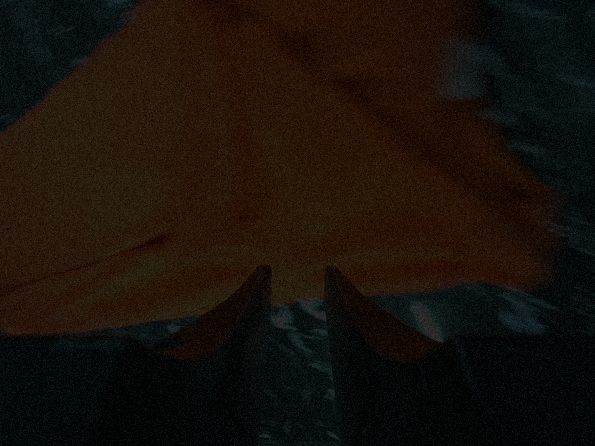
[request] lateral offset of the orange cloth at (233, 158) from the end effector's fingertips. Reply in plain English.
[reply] 3.8 cm left to line up with the orange cloth at (233, 158).
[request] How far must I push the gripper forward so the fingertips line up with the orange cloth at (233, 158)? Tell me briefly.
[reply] Roughly 9.0 cm.
